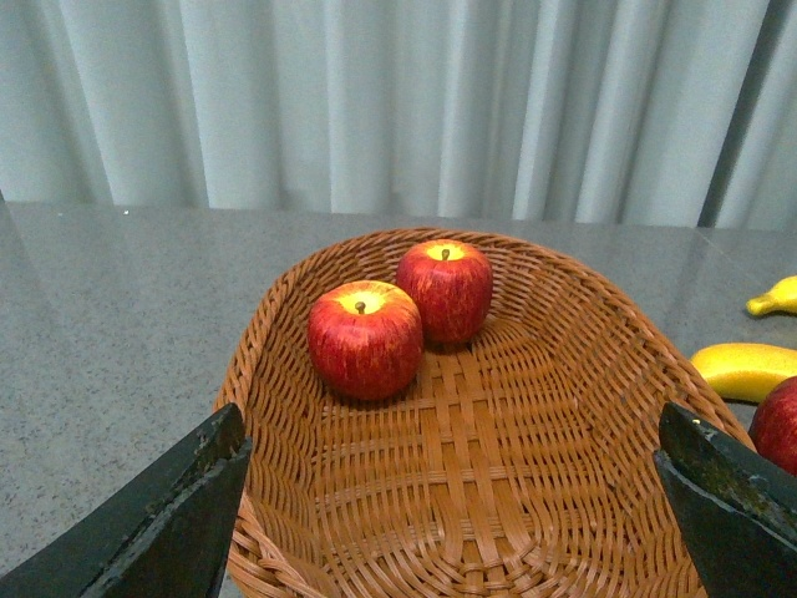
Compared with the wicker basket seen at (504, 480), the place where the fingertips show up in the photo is higher.
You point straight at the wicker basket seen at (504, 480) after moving 2 in to the right and 6 in down.
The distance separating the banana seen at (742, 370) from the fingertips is 12 in.
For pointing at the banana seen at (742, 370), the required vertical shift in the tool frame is down.
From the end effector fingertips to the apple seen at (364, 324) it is 7 in.
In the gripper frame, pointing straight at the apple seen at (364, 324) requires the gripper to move down.
